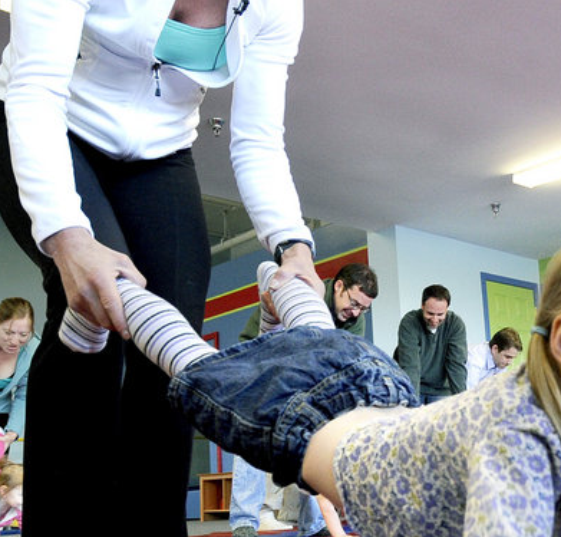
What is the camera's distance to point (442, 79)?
4.89 metres

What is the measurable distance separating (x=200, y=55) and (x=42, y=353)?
1.69 feet

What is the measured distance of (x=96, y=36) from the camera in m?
1.36

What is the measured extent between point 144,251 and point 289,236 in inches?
9.2

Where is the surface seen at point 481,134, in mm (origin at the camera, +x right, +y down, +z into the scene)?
(1299, -867, 5618)

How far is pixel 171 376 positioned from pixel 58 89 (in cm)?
43

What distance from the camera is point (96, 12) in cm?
134

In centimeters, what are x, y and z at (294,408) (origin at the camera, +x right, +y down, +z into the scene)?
(2, 17, 106)

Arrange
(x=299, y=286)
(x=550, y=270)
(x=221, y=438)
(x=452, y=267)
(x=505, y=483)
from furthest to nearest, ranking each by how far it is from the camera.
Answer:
(x=452, y=267) → (x=299, y=286) → (x=221, y=438) → (x=550, y=270) → (x=505, y=483)

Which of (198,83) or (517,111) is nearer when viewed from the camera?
(198,83)

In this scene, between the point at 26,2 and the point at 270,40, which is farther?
the point at 270,40

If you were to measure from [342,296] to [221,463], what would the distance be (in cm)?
632

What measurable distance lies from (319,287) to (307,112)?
403cm

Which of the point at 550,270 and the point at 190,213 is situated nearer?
the point at 550,270

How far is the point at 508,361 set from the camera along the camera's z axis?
15.5ft

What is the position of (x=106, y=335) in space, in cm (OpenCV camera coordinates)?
(-24, 9, 126)

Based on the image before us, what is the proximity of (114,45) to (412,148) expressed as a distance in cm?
464

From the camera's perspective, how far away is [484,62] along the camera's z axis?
469cm

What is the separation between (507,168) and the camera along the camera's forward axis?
6.23 meters

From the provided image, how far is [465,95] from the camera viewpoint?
5076 mm

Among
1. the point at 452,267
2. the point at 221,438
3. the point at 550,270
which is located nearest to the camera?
the point at 550,270

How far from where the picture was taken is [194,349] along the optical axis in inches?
45.2

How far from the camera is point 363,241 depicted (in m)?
8.07
